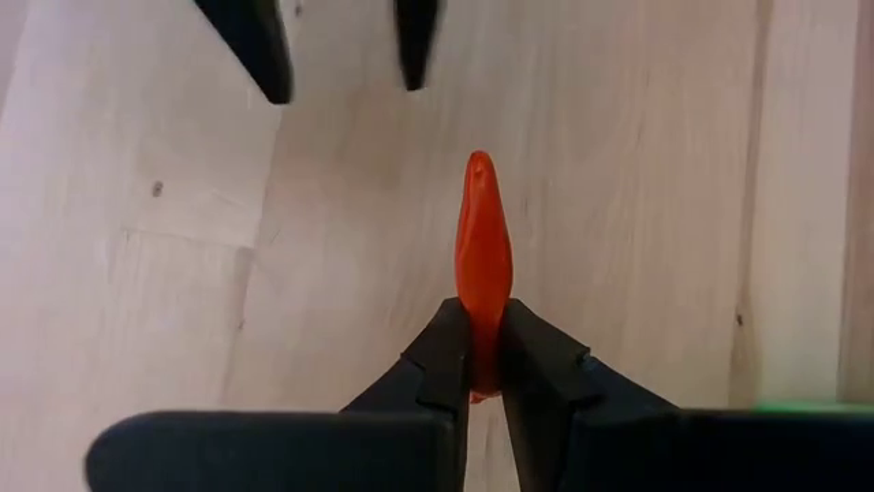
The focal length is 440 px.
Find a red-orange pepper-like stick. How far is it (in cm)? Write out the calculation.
Position in the image: (484, 253)
Opposite edges: (483, 152), (483, 398)
Apparent span = 398 - 152 = 246 px
Actual span ~ 5.4 cm
Distance = focal length * actual span / apparent span = 440 * 5.4 / 246 = 9.7 cm
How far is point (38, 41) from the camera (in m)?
0.156
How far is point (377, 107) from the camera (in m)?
0.168
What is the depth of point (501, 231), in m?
0.096
